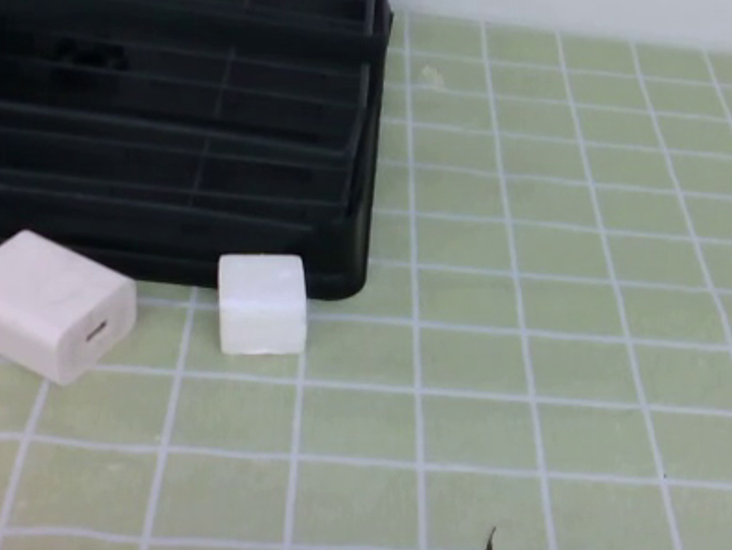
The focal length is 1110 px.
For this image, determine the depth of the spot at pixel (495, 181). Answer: 58.3 centimetres
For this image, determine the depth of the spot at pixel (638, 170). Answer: 61.0 centimetres
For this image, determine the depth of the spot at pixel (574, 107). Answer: 64.8 centimetres
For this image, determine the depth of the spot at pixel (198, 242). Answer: 47.7 centimetres
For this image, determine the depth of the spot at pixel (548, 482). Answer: 43.6 centimetres
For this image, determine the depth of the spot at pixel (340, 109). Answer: 58.2 centimetres
